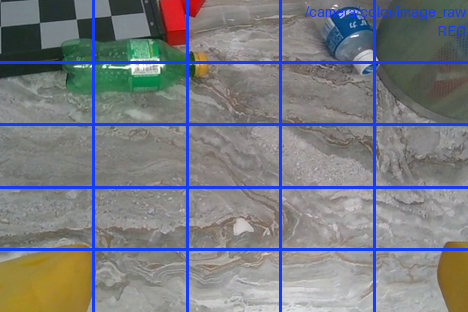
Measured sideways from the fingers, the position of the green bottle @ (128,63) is 14.9 cm to the left.
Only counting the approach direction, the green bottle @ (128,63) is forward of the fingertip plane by 30.3 cm.
